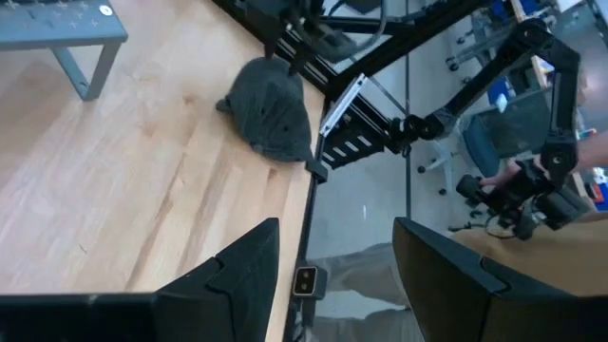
The perforated metal rack at 55,25 lies, in relation to the dark cap at 262,101, on the left side of it in the image.
the depth move for the dark cap at 262,101 to reach the perforated metal rack at 55,25, relative to the camera, is closer
